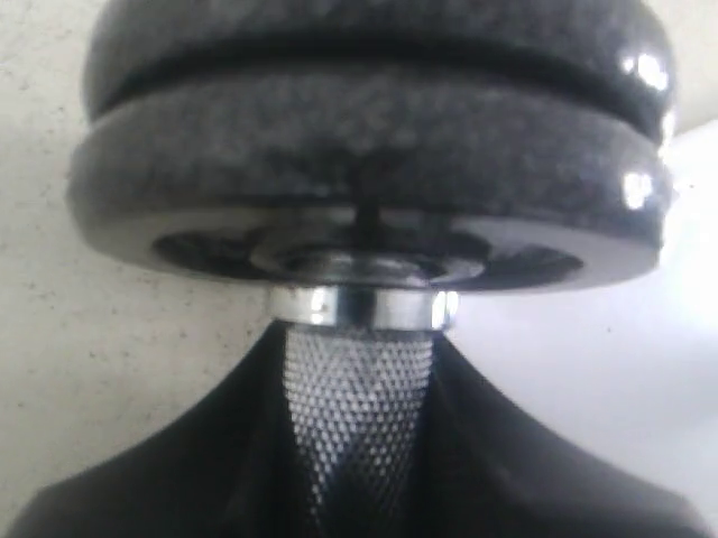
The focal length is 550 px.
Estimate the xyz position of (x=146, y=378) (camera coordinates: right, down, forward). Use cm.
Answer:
(-4.2, 2.7, 11.2)

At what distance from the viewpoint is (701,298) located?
0.619ft

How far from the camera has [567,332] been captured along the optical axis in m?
0.16

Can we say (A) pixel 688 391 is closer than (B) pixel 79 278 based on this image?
No

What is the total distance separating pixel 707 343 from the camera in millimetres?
189

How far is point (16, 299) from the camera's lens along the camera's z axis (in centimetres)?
10.2

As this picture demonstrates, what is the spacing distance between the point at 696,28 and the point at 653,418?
0.437 feet

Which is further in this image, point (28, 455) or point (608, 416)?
point (608, 416)

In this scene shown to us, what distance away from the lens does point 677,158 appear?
18.6 cm

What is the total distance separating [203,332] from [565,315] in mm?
103

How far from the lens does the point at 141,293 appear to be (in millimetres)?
112

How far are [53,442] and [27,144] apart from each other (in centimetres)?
5.6

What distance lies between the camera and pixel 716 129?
0.639 ft

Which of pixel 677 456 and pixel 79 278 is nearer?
pixel 79 278

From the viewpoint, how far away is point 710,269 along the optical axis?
0.19m

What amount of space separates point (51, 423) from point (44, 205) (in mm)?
41

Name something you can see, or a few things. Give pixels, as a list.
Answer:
- chrome dumbbell bar (356, 414)
- black plate (370, 50)

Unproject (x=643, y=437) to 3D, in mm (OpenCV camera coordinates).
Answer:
(89, 60, 173)
